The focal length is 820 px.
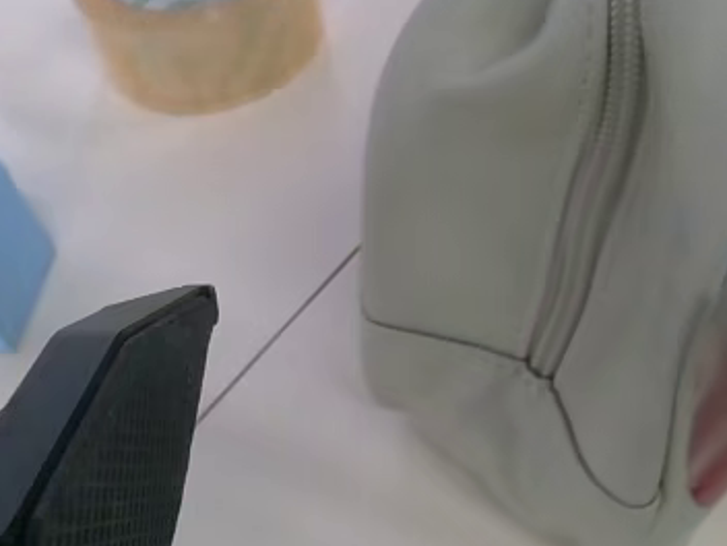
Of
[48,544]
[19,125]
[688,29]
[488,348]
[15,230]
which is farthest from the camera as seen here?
[19,125]

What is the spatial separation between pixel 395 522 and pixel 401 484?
1.1 centimetres

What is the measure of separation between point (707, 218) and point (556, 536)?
13.2cm

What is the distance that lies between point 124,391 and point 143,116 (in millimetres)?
310

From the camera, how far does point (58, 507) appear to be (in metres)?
0.064

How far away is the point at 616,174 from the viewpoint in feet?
0.428

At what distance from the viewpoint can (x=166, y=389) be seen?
86mm

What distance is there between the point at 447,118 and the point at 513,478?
0.100 meters

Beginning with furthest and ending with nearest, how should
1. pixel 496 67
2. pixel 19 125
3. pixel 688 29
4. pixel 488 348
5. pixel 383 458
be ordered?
pixel 19 125 > pixel 383 458 > pixel 488 348 > pixel 496 67 > pixel 688 29

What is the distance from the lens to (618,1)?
11.5 cm

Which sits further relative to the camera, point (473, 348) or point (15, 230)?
point (15, 230)

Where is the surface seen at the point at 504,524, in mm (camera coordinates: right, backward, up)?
(40, -227, -70)

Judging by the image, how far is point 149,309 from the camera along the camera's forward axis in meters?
0.090

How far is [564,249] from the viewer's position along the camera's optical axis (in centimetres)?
14.9

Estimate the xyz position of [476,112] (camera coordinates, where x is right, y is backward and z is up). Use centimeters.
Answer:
(2.0, -14.3, 2.8)

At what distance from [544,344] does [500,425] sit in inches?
1.28

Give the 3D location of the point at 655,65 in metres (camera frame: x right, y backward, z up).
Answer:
(0.043, -0.116, 0.030)

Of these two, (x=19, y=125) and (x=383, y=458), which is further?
(x=19, y=125)

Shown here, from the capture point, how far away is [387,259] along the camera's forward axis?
0.572 feet

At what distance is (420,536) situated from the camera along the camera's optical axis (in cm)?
23.1

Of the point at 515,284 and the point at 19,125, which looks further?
the point at 19,125

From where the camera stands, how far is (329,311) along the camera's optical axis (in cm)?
28.7

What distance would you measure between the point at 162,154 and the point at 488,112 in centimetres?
23.6
